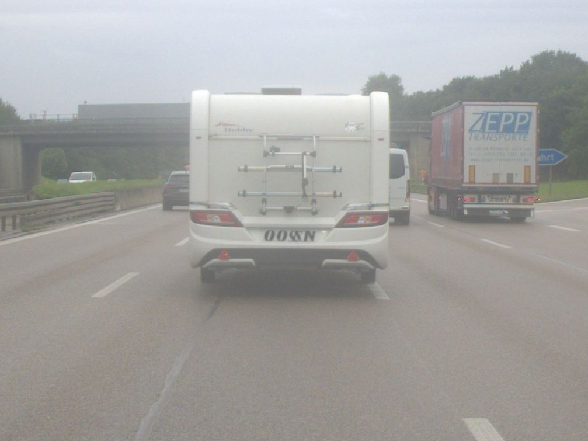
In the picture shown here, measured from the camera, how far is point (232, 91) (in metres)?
23.3

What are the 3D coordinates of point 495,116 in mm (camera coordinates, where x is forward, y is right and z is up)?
(64493, 6504, 3326)

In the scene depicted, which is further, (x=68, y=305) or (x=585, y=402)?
(x=68, y=305)

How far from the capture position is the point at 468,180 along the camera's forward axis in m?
69.1

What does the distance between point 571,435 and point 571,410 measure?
1.27 m

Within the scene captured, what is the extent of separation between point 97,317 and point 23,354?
417 centimetres

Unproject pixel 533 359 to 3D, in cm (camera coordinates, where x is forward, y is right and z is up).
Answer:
(1661, 199, -115)

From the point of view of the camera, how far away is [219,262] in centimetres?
2295

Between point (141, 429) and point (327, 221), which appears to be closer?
point (141, 429)

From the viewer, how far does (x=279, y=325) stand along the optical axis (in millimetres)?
19846

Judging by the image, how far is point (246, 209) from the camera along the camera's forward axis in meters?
23.1

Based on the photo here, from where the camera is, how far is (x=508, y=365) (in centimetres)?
1581

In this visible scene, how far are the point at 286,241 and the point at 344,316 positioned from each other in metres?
2.04

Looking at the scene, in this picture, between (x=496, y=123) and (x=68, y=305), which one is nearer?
(x=68, y=305)

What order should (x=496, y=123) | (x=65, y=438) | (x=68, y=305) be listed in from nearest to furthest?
(x=65, y=438) → (x=68, y=305) → (x=496, y=123)

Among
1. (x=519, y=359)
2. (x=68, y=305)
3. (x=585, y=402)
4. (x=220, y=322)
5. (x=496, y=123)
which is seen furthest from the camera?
(x=496, y=123)

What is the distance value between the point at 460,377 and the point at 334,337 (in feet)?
12.8

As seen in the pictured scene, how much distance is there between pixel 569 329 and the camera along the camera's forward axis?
64.3 feet

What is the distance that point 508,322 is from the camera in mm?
20421

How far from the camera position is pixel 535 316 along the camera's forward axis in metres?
21.3

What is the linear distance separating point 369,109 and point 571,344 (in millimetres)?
6067

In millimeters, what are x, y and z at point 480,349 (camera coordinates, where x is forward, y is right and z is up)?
(17424, 1626, -1112)

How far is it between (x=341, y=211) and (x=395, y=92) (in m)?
1.52
